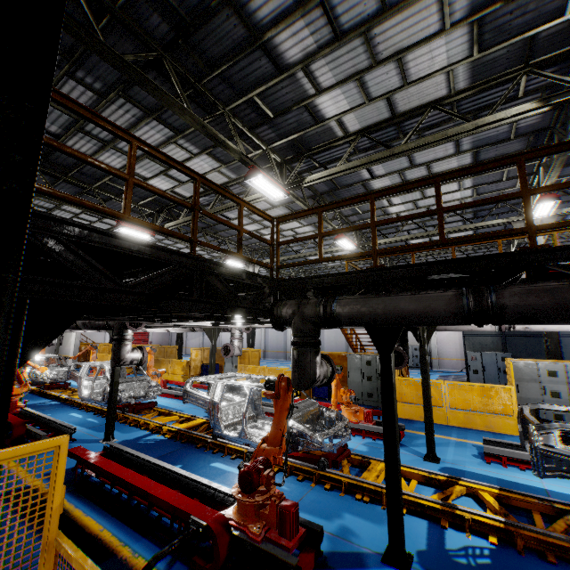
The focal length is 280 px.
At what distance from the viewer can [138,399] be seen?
35.1 ft

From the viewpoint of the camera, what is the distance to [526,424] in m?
5.55

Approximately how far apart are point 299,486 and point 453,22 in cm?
984

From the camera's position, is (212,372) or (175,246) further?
(175,246)

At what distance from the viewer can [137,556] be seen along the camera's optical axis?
4039mm

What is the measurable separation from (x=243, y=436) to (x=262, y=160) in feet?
28.6

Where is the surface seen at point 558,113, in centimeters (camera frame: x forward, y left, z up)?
(768, -738, 462)

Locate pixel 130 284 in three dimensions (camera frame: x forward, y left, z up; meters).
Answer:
(3.21, 1.74, 0.01)

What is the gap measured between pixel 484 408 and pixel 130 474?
34.6 feet

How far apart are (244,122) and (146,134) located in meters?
3.16

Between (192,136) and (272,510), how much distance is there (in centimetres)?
960

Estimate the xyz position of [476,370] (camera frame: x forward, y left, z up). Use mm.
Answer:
(16250, -10943, -4850)

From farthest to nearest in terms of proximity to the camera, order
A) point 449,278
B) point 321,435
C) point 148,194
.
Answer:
point 148,194, point 321,435, point 449,278

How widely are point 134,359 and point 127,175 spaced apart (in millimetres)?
6191

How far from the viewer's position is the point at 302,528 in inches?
159

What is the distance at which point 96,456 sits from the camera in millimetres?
5887

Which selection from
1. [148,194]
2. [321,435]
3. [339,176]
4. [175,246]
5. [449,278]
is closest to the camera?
[449,278]

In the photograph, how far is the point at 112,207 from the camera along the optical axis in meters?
13.9

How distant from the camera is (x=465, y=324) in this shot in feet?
11.8

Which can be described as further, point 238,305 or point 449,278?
point 449,278

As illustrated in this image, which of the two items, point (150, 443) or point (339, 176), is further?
point (339, 176)

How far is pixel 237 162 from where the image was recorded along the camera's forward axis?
10.2 m

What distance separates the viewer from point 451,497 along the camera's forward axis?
17.5 ft
